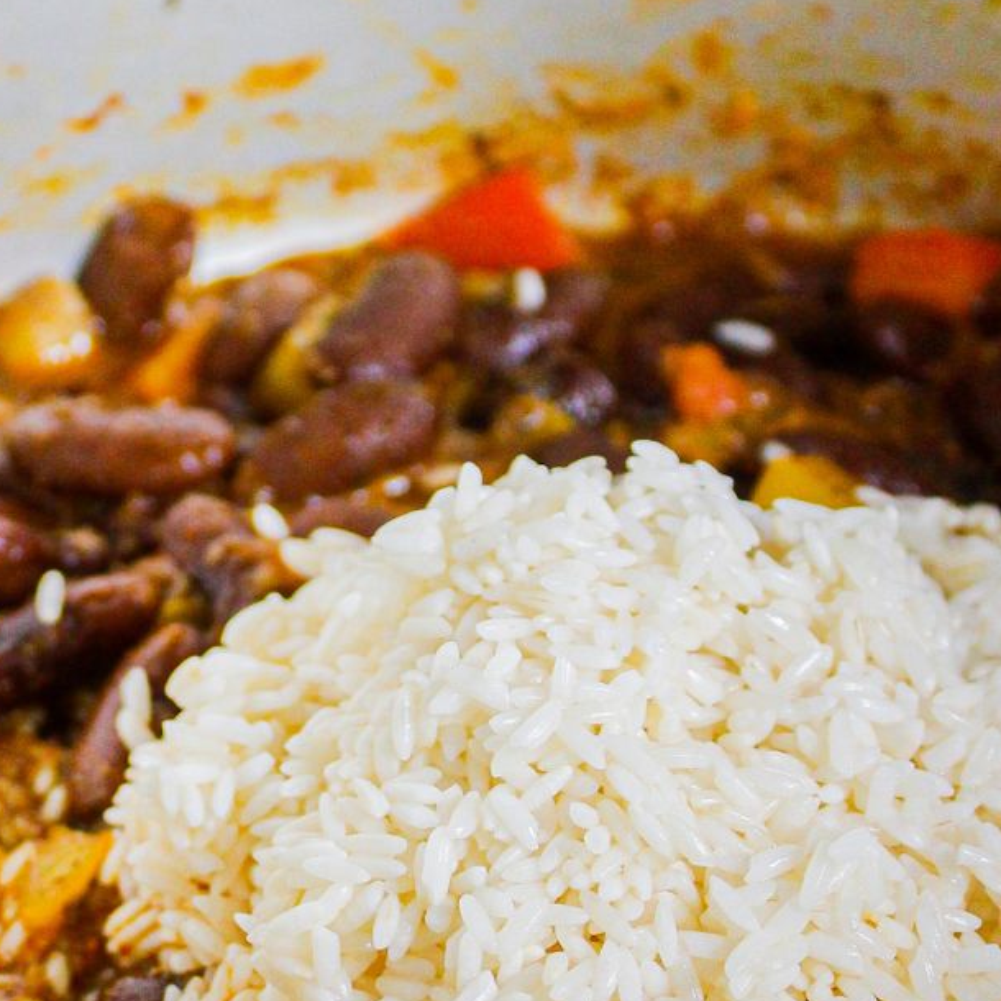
Out of the diced orange vegetable located at (489, 227) and the red kidney bean located at (46, 644), closest to the camera is the red kidney bean.
